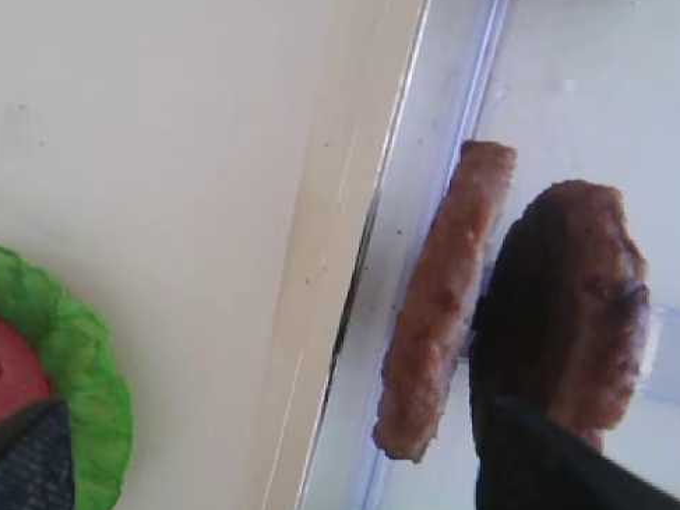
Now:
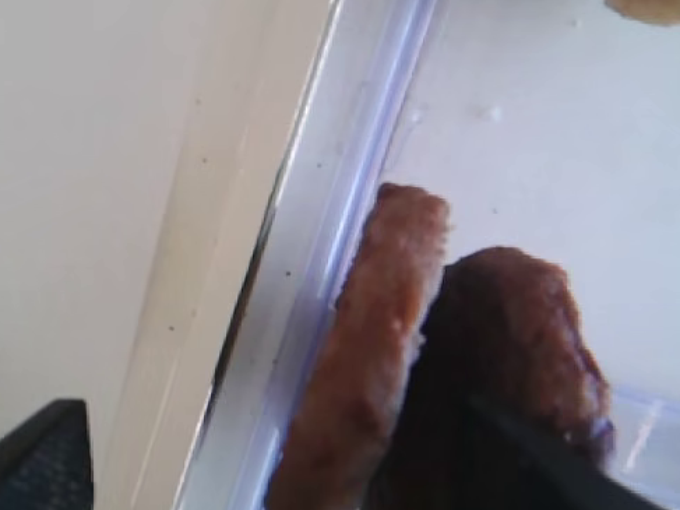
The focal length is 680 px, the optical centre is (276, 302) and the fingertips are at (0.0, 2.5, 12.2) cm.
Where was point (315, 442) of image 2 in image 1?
[415, 322]
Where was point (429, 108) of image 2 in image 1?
[511, 87]
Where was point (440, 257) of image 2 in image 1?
[507, 188]
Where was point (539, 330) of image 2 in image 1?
[589, 226]
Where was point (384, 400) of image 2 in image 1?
[463, 288]
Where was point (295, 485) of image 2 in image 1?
[401, 355]
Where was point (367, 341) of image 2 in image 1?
[449, 249]
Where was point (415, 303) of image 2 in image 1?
[485, 220]
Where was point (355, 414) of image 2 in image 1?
[442, 300]
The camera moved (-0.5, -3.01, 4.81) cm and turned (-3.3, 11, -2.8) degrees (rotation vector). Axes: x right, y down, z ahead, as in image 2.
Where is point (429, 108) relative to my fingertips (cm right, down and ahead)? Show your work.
Match in image 1: (511, 87)
Lens distortion: small
Without the rotation = (511, 87) rotated by (3.3, -11, 2.8) degrees = (386, 63)
Disparity in y = 63 - 108 = -45 px
Pixels from centre = 63 - 302 = -239 px
Depth = (focal length * move down - pixels from centre * move ahead) / disparity = (680 * (-3.01) - (-239) * 4.81) / (-45) = (-2046.8 - (-1149.59)) / (-45) = -897.21 / (-45) = 19.9 cm
Right of the camera = (x - centre x) * depth / focal length = (429 - 276) * 19.9 / 680 = 4.5 cm
Down from the camera = (y - centre y) * depth / focal length = (108 - 302) * 19.9 / 680 = -5.7 cm
Offset = (right, down, depth) - fingertips = (4.5, -5.7, 19.9) - (0.0, 2.5, 12.2) = (4.5, -8.2, 7.7) cm
Between the fingers? no
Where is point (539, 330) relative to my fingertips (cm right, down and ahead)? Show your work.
Match in image 1: (589, 226)
Lens distortion: small
Without the rotation = (589, 226) rotated by (3.3, -11, 2.8) degrees = (448, 204)
Disparity in y = 204 - 330 = -126 px
Pixels from centre = 204 - 302 = -98 px
Depth = (focal length * move down - pixels from centre * move ahead) / disparity = (680 * (-3.01) - (-98) * 4.81) / (-126) = (-2046.8 - (-471.38)) / (-126) = -1575.42 / (-126) = 12.5 cm
Right of the camera = (x - centre x) * depth / focal length = (539 - 276) * 12.5 / 680 = 4.8 cm
Down from the camera = (y - centre y) * depth / focal length = (330 - 302) * 12.5 / 680 = 0.5 cm
Offset = (right, down, depth) - fingertips = (4.8, 0.5, 12.5) - (0.0, 2.5, 12.2) = (4.8, -2.0, 0.3) cm
Between the fingers? no
